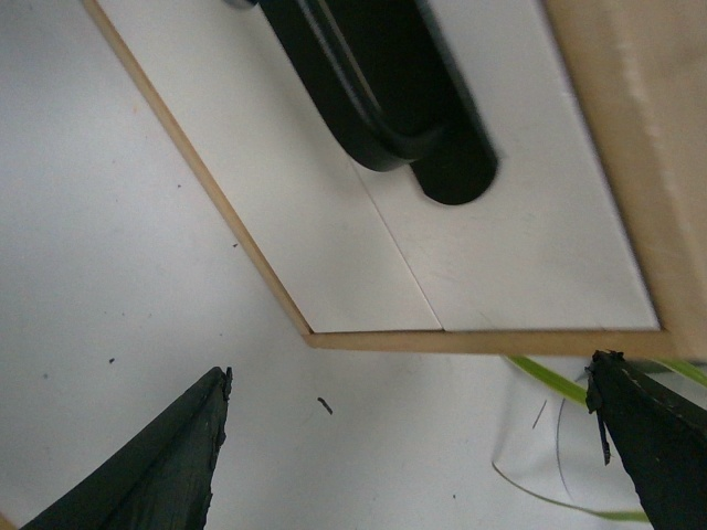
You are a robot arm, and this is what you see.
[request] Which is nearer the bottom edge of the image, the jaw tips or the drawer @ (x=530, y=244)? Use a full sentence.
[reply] The jaw tips are closer to the bottom edge than the drawer @ (x=530, y=244).
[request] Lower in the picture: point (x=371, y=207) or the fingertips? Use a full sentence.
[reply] The fingertips are lower in the picture.
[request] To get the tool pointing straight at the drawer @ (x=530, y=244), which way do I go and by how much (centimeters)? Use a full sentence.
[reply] The sideways and vertical offset from the gripper's axis to the drawer is 4.6 cm right and 0.9 cm up.
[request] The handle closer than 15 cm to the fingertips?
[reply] Yes
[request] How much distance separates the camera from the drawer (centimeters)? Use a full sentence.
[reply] Seen from the camera, the drawer lies at a depth of 13.5 cm.
